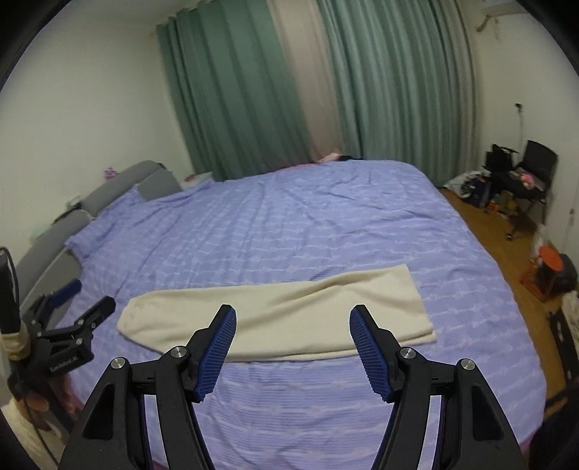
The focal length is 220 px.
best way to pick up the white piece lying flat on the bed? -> Pinch one edge of the fabric, lift it slowly, and keep the grip clear of the sheet underneath.
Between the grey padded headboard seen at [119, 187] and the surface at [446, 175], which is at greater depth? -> The surface at [446, 175] is further.
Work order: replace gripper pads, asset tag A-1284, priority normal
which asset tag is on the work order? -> The asset tag is A-1284.
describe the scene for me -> A bedroom seen from above a large bed with a crumpled lavender sheet and a white piece of fabric laid across it. Tall curtains hang behind the bed, and a dark chair stands on the wood floor to the right. Black robot gripper parts show along the bottom and left edges.
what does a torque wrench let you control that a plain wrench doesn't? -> how tightly a fastener is turned
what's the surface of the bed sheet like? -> wrinkled all over
